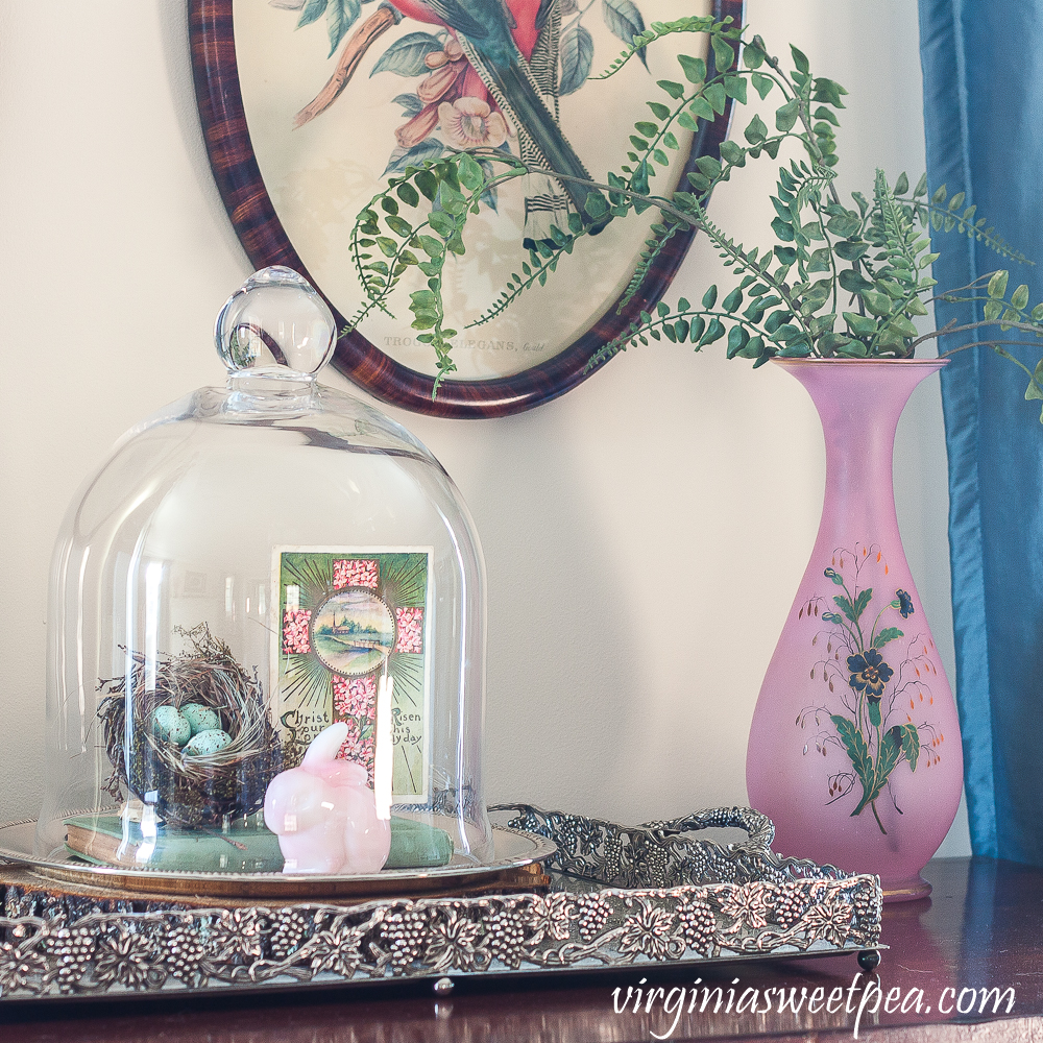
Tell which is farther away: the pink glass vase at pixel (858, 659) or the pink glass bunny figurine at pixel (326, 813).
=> The pink glass vase
